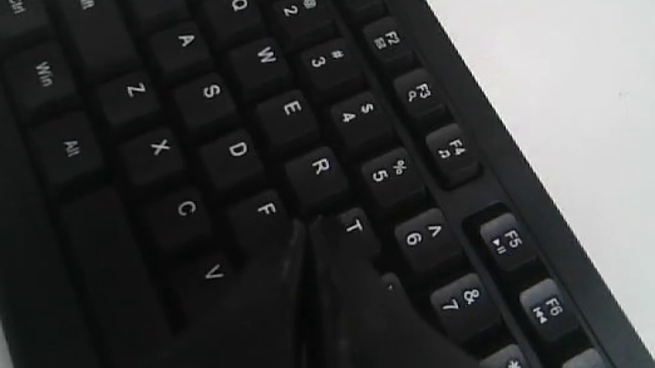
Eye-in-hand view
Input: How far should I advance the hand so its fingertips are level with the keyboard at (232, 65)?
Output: ~0.071 metres
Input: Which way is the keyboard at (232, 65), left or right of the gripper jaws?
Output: left
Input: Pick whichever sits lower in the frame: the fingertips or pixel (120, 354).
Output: pixel (120, 354)
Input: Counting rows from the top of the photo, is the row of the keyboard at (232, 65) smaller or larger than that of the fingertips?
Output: smaller
